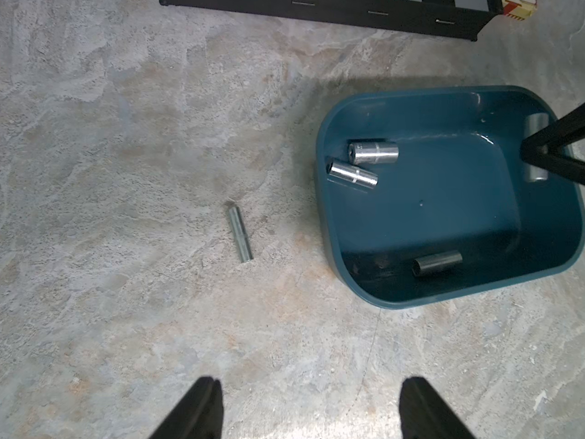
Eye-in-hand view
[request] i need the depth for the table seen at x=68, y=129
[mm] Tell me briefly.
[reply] Maybe 276mm.
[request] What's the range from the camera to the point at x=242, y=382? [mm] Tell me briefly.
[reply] Looks like 263mm.
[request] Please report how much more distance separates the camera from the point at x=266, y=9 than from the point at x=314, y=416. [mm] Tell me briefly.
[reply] 45mm.
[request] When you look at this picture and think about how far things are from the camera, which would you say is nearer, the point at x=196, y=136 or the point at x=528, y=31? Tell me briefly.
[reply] That's the point at x=196, y=136.
